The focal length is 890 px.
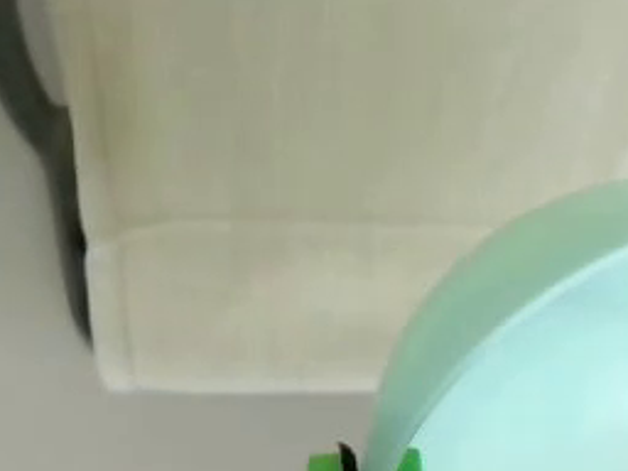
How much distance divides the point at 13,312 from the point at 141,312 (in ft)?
0.150

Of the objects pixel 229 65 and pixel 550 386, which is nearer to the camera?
pixel 550 386

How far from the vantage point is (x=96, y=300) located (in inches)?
11.68

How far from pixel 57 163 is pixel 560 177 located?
0.170m

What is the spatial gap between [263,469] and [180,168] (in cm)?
15.5

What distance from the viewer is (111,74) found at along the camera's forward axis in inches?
10.10

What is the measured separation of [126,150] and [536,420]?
15.7 centimetres

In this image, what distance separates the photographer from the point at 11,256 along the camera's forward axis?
286mm

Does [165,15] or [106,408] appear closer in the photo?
[165,15]

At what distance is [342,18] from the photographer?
259 millimetres

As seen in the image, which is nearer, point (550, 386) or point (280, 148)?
point (550, 386)

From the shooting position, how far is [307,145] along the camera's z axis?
11.05 inches

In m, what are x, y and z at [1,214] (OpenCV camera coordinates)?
(-0.101, -0.006, 0.277)

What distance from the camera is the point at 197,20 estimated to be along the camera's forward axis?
25.2 centimetres

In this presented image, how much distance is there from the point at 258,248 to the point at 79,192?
0.063 meters

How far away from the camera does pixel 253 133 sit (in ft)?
0.901

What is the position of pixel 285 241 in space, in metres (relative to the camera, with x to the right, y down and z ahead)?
(-0.009, 0.002, 0.299)

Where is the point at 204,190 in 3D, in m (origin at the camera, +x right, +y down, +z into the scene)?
(-0.035, -0.014, 0.282)

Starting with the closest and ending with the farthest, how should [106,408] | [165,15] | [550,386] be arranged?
[550,386] < [165,15] < [106,408]

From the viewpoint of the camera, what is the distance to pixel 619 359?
0.168 meters

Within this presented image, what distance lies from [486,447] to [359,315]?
0.156 metres

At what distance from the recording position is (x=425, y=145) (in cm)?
28.8

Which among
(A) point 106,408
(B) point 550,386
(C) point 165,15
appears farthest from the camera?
(A) point 106,408
